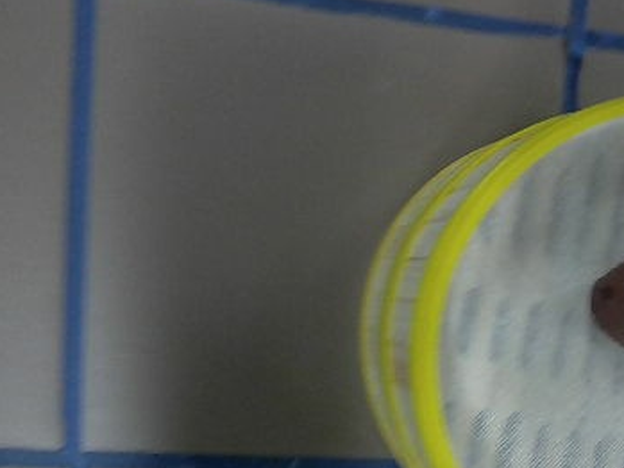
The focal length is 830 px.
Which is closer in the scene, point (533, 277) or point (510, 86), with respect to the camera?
point (533, 277)

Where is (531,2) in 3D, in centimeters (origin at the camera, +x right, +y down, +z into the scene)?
(12.5, -13.2, 47.3)

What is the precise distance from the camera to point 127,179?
0.462 m

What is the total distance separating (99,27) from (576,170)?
259mm

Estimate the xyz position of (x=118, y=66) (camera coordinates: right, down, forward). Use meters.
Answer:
(-0.101, -0.088, 0.462)

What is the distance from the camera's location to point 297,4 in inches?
18.36

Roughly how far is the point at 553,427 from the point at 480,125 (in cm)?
18.1

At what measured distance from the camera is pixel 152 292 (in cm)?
46.2

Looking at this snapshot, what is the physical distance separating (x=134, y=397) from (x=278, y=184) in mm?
140

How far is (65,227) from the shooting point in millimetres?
459

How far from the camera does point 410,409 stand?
1.171 ft

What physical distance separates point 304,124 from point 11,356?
7.84 inches

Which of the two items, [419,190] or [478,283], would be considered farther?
[419,190]

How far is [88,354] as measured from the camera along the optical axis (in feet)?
1.492

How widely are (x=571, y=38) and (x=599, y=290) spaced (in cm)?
17.0

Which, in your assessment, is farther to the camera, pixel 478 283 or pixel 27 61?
pixel 27 61

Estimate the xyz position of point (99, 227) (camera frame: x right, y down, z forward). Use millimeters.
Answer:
(-113, -3, 461)

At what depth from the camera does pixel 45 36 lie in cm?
45.9

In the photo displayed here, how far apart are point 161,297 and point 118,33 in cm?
14.2

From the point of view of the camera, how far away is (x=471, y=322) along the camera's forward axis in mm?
375

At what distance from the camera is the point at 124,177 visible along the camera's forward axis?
46.2 centimetres
